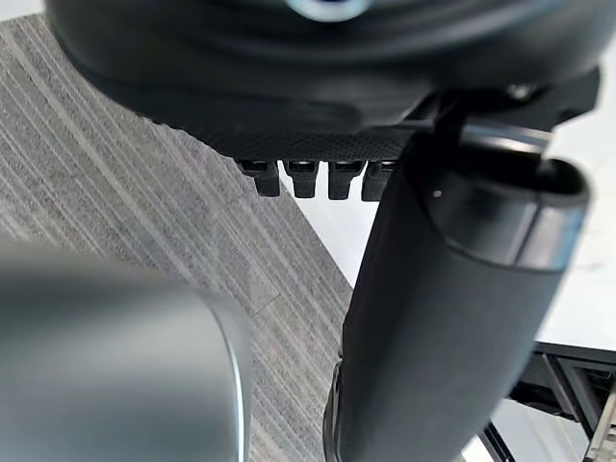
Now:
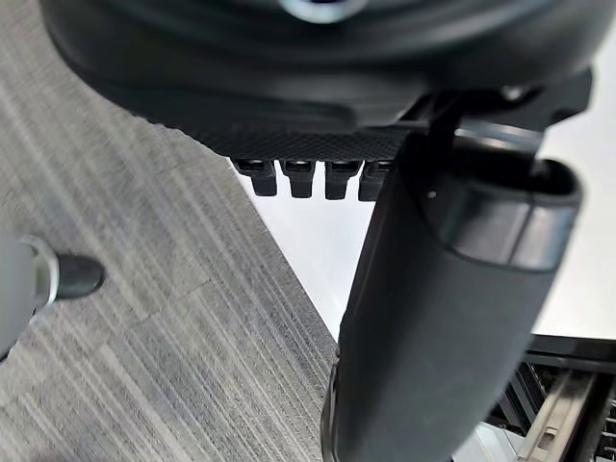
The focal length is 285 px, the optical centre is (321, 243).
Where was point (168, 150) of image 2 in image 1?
[234, 181]
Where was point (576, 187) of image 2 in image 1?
on the gripper
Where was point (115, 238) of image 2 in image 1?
[201, 265]
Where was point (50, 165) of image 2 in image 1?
[140, 205]
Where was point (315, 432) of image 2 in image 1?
hidden
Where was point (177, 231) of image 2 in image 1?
[250, 254]
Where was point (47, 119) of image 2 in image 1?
[131, 164]
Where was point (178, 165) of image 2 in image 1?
[244, 193]
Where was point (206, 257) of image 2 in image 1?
[275, 274]
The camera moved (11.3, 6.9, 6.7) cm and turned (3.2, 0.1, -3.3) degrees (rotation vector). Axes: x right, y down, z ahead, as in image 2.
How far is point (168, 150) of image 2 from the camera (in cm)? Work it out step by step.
Match in image 1: (234, 181)
Lens distortion: small
Corrected for the turn = (234, 181) rotated by (-3.2, -0.1, 3.3) degrees = (238, 193)
Shift in x = 238 - 168 = 70 px
Pixels from centre = 238 - 321 = -83 px
Depth = (focal length * move right - pixels from centre * move ahead) / shift = (285 * 11.3 - (-83) * 6.7) / 70 = (3220.5 - (-556.1)) / 70 = 3776.6 / 70 = 54.0 cm
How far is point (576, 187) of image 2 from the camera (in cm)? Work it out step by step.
Match in image 1: it moves with the camera, so can't triangulate
Depth ≈ 4.0 cm
